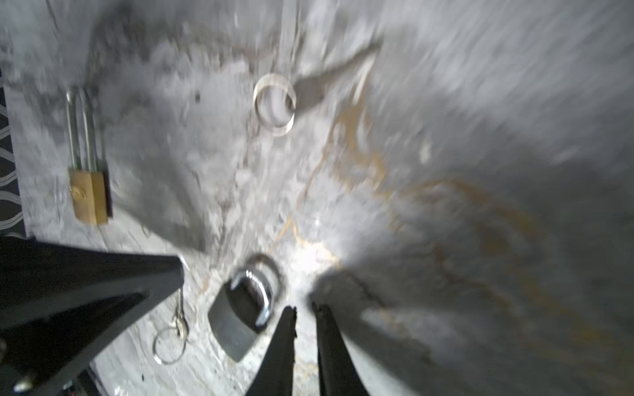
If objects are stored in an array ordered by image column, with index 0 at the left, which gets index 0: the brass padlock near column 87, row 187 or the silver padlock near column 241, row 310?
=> the brass padlock
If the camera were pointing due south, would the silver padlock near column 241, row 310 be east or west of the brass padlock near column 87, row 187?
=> west
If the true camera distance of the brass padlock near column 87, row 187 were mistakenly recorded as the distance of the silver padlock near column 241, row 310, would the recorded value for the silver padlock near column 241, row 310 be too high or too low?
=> too high
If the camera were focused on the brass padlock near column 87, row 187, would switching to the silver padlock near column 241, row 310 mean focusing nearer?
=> yes
